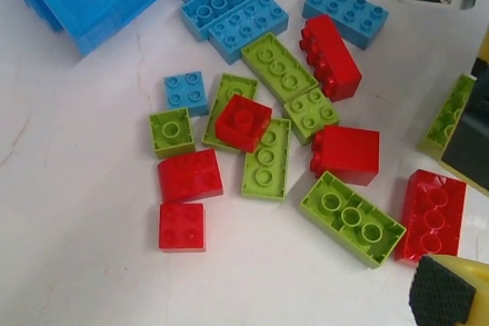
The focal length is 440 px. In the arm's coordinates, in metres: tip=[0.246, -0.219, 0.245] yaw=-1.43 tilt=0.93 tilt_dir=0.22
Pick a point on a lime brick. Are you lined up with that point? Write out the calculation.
Lime brick: pixel (363, 228)
Where the gripper would land if lowered vertically: (232, 322)
Error right in the image ≈ 0.093 m
Error up in the image ≈ 0.057 m
Image right, in the arm's axes = (cos(yaw), sin(yaw)) = (cos(-1.43), sin(-1.43)) = (0.140, -0.990)
Image up, in the arm's axes = (-sin(yaw), cos(yaw)) = (0.990, 0.140)
Move = error right * image right + error up * image up = 0.093 * (0.140, -0.990) + 0.057 * (0.990, 0.140) = (0.069, -0.084) m
New position = tip + move = (0.246, -0.219) + (0.069, -0.084) = (0.315, -0.303) m
Distance to move = sqrt(0.069^2 + (-0.084)^2) = 0.109 m
Lined up (within 0.02 m)? 0.109 >= 0.02, so no
